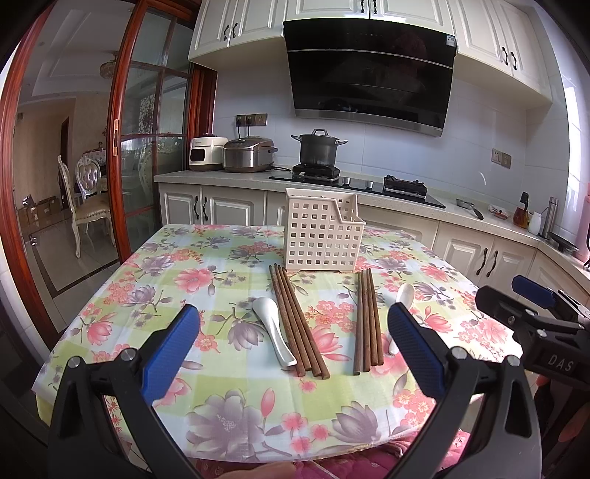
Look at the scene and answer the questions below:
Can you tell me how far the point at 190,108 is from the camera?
4.592ft

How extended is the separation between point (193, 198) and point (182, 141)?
2.429 feet

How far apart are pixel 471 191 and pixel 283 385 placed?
61.10 inches

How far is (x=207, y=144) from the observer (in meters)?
1.247

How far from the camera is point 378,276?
0.448m

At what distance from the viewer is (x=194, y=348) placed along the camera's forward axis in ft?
0.794

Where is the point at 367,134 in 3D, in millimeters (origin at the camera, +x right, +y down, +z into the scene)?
(455, -669, 1248)

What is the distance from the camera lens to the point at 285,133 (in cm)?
141.8

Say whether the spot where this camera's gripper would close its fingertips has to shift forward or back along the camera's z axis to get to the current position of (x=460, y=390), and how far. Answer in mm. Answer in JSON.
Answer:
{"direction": "back", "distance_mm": 85}

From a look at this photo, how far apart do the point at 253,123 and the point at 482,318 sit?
1.663 metres

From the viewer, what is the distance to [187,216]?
47.13 inches

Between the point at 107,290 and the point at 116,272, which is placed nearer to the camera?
the point at 107,290

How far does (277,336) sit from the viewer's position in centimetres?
27.3

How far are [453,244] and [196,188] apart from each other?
1.256 metres

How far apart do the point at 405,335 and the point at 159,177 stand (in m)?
1.456

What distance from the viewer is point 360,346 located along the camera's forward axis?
0.260 metres

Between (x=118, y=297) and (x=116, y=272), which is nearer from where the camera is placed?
(x=118, y=297)

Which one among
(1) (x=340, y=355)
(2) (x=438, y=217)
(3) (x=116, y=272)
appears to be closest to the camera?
(1) (x=340, y=355)

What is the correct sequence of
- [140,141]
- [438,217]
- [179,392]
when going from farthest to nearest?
[140,141] > [438,217] > [179,392]

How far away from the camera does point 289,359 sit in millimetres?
235

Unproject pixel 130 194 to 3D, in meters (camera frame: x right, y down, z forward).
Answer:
(-1.064, -0.312, 1.179)

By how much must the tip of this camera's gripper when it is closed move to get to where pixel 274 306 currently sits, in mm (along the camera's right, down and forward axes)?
(-27, 56, 184)

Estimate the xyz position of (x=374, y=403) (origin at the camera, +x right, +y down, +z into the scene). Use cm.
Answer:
(8.7, 17.3, 18.8)

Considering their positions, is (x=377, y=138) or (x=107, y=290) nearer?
(x=107, y=290)

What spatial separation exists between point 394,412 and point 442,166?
1430mm

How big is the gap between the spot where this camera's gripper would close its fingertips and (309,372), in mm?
152

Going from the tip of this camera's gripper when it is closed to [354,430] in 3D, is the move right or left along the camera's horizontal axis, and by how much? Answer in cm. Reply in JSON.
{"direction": "right", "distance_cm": 5.9}
